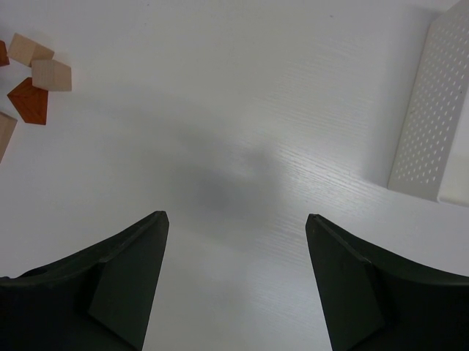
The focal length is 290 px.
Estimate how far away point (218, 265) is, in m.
0.36
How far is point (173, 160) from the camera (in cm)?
35.9
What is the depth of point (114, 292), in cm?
8.8
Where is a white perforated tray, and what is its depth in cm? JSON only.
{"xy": [430, 167], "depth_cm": 26.5}
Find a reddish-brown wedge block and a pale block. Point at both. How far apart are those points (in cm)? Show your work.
Reddish-brown wedge block: at (28, 99), depth ≈ 34.5 cm
Pale block: at (51, 74), depth ≈ 33.5 cm
Offset across the image ≈ 4.3 cm
Depth offset = 34.5 - 33.5 = 1.0 cm
Distance = √(offset across the image² + depth offset²) = √(4.3² + 1.0²) = 4.4 cm
